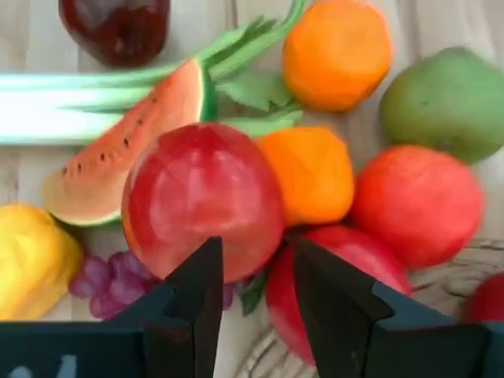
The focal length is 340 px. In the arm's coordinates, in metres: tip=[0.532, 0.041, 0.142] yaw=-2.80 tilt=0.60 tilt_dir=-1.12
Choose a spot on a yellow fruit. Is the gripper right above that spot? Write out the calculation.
Yellow fruit: pixel (2, 264)
Where the gripper would land: (261, 256)
Error right in the image ≈ -0.144 m
Error up in the image ≈ -0.003 m
Image right, in the arm's axes = (cos(yaw), sin(yaw)) = (cos(-2.80), sin(-2.80)) = (-0.942, -0.335)
Image up, in the arm's axes = (-sin(yaw), cos(yaw)) = (0.335, -0.942)
Move = error right × image right + error up × image up = -0.144 × (-0.942, -0.335) + (-0.003) × (0.335, -0.942) = (0.135, 0.051) m
Target = tip + move = (0.532, 0.041) + (0.135, 0.051) = (0.667, 0.092) m
Distance to move = √(0.135² + 0.051²) = 0.144 m
Lined up (within 0.02 m)? 0.144 ≥ 0.02, so no
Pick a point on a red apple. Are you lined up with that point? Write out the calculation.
Red apple: pixel (203, 190)
Where the gripper would land: (261, 256)
Error right in the image ≈ -0.024 m
Error up in the image ≈ 0.026 m
Image right, in the arm's axes = (cos(yaw), sin(yaw)) = (cos(-2.80), sin(-2.80)) = (-0.942, -0.335)
Image up, in the arm's axes = (-sin(yaw), cos(yaw)) = (0.335, -0.942)
Move = error right × image right + error up × image up = -0.024 × (-0.942, -0.335) + 0.026 × (0.335, -0.942) = (0.031, -0.016) m
Target = tip + move = (0.532, 0.041) + (0.031, -0.016) = (0.563, 0.025) m
Distance to move = √(0.031² + (-0.016)²) = 0.035 m
Lined up (within 0.02 m)? 0.035 ≥ 0.02, so no
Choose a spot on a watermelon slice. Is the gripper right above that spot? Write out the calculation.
Watermelon slice: pixel (81, 189)
Where the gripper would land: (261, 256)
Error right in the image ≈ -0.118 m
Error up in the image ≈ 0.047 m
Image right, in the arm's axes = (cos(yaw), sin(yaw)) = (cos(-2.80), sin(-2.80)) = (-0.942, -0.335)
Image up, in the arm's axes = (-sin(yaw), cos(yaw)) = (0.335, -0.942)
Move = error right × image right + error up × image up = -0.118 × (-0.942, -0.335) + 0.047 × (0.335, -0.942) = (0.127, -0.005) m
Target = tip + move = (0.532, 0.041) + (0.127, -0.005) = (0.659, 0.036) m
Distance to move = √(0.127² + (-0.005)²) = 0.127 m
Lined up (within 0.02 m)? 0.127 ≥ 0.02, so no
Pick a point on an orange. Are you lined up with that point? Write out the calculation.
Orange: pixel (338, 51)
Where the gripper would land: (261, 256)
Error right in the image ≈ 0.052 m
Error up in the image ≈ 0.129 m
Image right, in the arm's axes = (cos(yaw), sin(yaw)) = (cos(-2.80), sin(-2.80)) = (-0.942, -0.335)
Image up, in the arm's axes = (-sin(yaw), cos(yaw)) = (0.335, -0.942)
Move = error right × image right + error up × image up = 0.052 × (-0.942, -0.335) + 0.129 × (0.335, -0.942) = (-0.006, -0.139) m
Target = tip + move = (0.532, 0.041) + (-0.006, -0.139) = (0.526, -0.098) m
Distance to move = √((-0.006)² + (-0.139)²) = 0.139 m
Lined up (within 0.02 m)? 0.139 ≥ 0.02, so no
